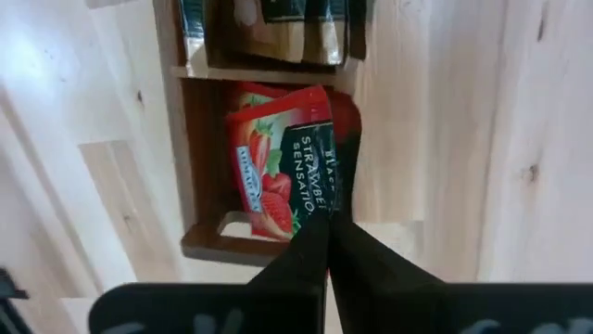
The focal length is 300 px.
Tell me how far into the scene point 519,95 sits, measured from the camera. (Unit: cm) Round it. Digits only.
15
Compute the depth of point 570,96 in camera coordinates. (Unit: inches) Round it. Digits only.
6
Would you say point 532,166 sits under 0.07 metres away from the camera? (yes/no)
No
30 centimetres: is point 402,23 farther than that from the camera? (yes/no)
No
